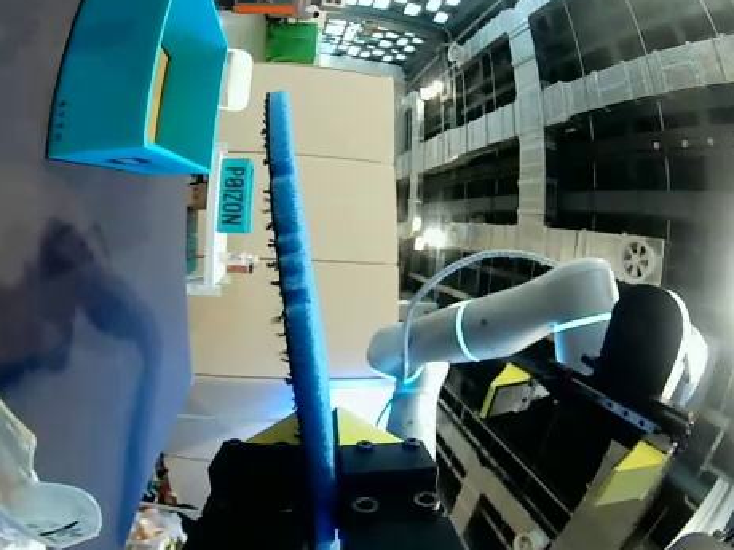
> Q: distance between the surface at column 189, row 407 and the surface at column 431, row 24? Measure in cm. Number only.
873.2
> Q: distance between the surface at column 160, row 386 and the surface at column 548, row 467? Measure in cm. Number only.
548.9
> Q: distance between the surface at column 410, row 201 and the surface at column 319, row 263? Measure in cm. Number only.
581.4
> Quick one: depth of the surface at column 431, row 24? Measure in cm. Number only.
639.4
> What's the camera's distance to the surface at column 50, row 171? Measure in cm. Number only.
24.8
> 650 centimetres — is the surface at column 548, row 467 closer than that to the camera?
Yes.
